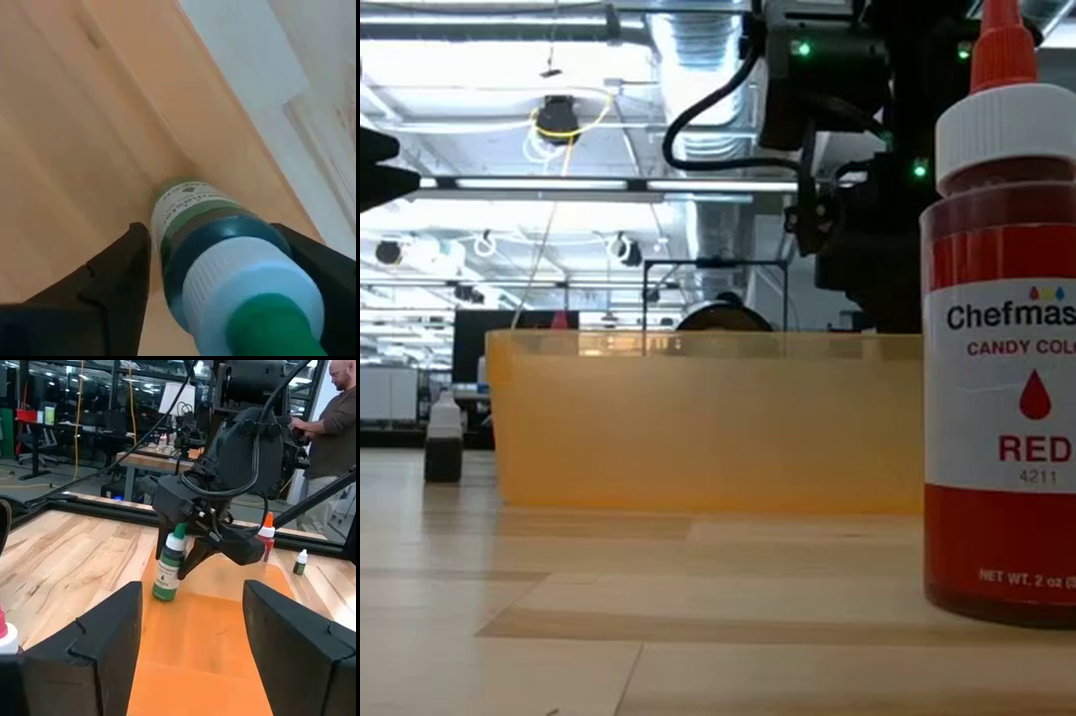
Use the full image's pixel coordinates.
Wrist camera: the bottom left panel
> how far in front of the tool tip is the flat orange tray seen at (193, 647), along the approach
215mm.
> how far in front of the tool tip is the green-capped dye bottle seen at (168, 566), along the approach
297mm.
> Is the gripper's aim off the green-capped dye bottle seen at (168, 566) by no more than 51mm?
No.
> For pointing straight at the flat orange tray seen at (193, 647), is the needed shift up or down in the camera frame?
Down.
